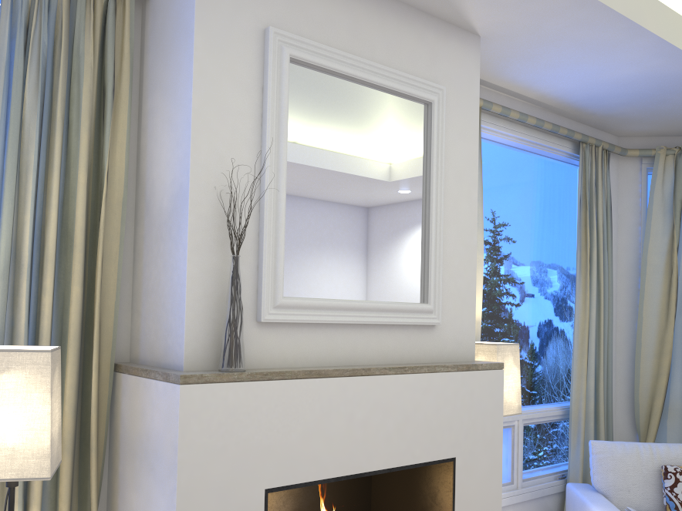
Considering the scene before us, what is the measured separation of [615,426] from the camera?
14.1 feet

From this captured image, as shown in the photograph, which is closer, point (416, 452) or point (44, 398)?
point (44, 398)

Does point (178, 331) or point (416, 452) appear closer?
point (178, 331)

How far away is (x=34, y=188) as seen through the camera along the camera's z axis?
6.60ft

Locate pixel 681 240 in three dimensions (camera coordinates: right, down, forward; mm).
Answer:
(2107, -88, 4286)

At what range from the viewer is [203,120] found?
2.06 metres

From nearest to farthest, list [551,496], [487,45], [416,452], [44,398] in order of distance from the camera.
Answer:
[44,398] < [416,452] < [487,45] < [551,496]

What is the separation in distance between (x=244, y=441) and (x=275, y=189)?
791mm

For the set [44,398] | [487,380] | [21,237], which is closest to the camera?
[44,398]

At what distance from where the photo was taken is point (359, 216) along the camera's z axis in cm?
244

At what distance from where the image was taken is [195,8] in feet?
6.79

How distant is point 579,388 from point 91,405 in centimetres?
283

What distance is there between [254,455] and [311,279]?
0.61m

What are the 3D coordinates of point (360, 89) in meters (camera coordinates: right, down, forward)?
(0.07, -0.59, 2.47)

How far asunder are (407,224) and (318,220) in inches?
17.0

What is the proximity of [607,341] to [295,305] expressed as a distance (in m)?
2.57

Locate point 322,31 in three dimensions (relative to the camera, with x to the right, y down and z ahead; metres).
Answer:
(-0.06, -0.77, 2.38)

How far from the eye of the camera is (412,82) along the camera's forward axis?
262 centimetres

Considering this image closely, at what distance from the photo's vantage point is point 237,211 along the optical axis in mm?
2119

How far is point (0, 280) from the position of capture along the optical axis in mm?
1938

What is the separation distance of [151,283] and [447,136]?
1328 millimetres

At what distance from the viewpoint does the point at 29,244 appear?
1991mm

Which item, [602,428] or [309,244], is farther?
[602,428]
